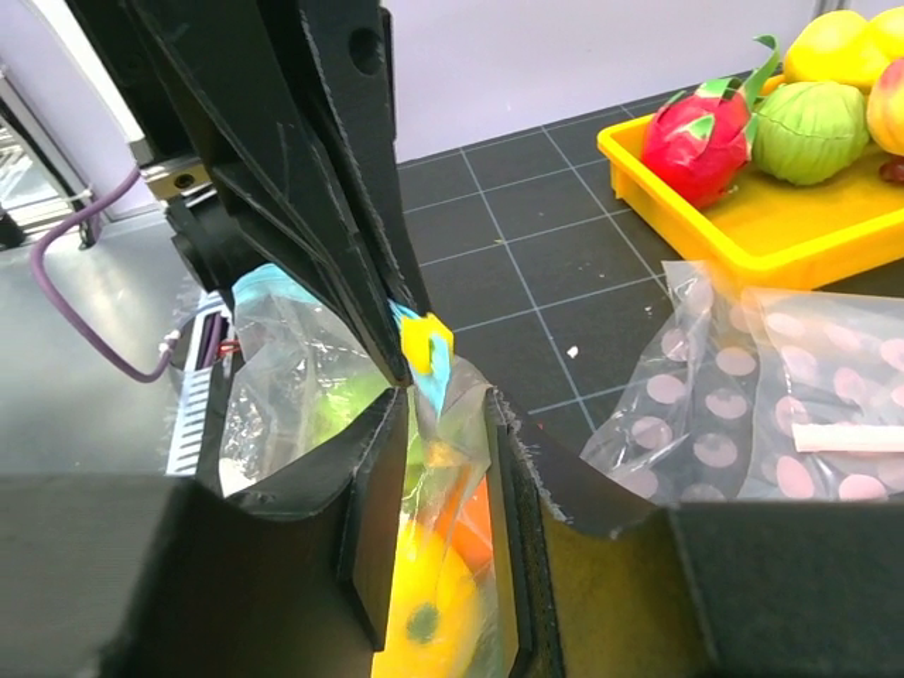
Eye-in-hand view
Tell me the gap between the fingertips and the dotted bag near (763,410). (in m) 0.272 m.
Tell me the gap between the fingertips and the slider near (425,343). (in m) 0.032 m.
